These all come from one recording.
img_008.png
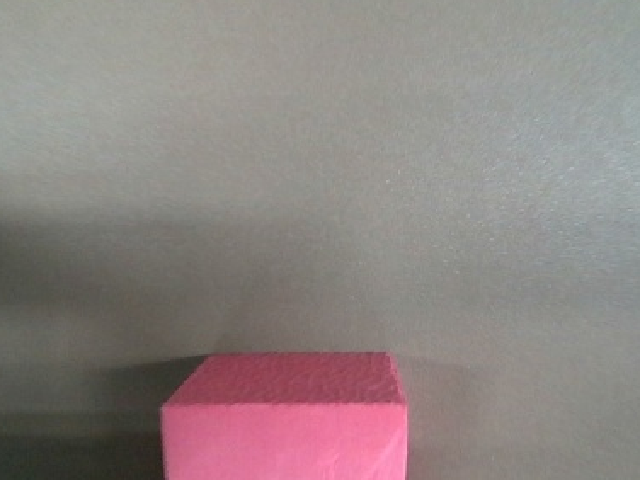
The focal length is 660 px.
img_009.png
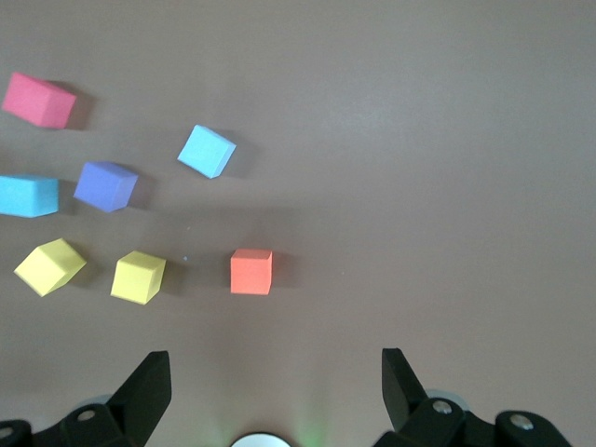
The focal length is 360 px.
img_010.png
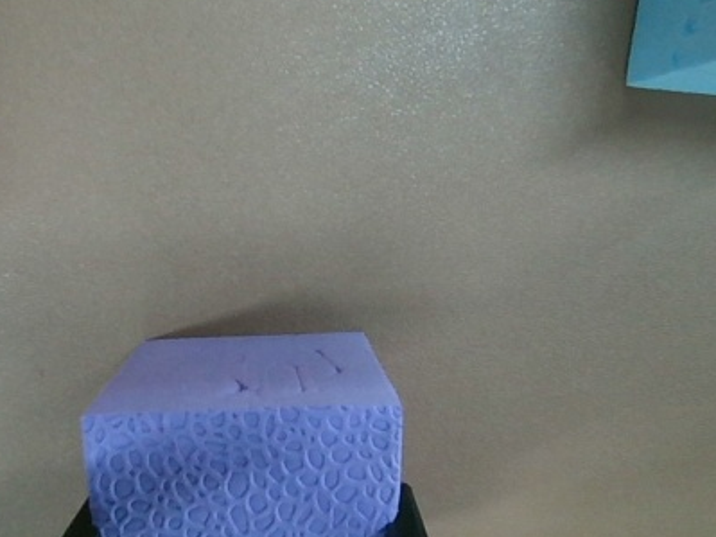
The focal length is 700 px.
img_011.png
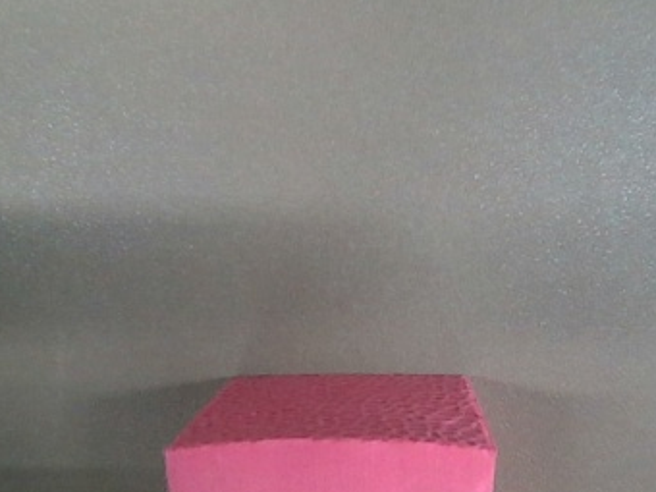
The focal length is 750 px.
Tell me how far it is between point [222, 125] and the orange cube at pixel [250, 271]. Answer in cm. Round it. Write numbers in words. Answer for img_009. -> Twenty-five centimetres
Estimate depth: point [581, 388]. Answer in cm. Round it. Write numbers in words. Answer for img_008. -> Twenty-one centimetres
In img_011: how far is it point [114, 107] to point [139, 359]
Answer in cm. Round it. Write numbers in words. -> Six centimetres
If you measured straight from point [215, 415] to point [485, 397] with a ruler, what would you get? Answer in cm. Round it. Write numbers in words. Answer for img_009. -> Fifty-three centimetres
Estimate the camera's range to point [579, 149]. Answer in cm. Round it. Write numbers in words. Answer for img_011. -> Eighteen centimetres
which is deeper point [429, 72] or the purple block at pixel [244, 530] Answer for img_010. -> Point [429, 72]
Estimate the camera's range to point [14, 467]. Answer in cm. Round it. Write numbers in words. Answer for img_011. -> Nineteen centimetres
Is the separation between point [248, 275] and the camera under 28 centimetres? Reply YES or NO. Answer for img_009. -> NO
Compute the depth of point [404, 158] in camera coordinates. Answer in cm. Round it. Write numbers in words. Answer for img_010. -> Nineteen centimetres
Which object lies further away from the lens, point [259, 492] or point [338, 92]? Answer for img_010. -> Point [338, 92]
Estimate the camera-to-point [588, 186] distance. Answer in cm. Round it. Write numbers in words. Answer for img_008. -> Twenty-one centimetres
